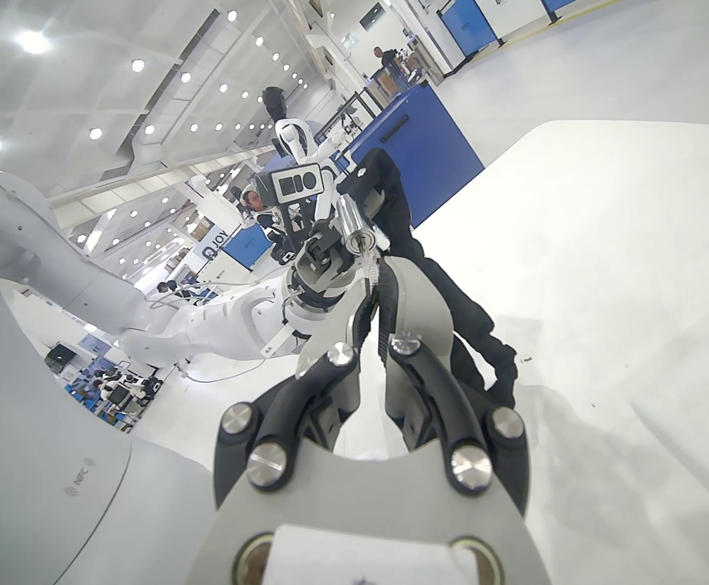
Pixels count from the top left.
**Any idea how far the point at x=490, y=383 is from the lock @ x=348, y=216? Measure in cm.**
25.5 centimeters.

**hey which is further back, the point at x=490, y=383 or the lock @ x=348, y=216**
The point at x=490, y=383.

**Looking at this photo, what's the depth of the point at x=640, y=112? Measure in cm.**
120.1 centimeters.

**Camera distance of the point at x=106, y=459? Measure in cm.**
30.3 centimeters.

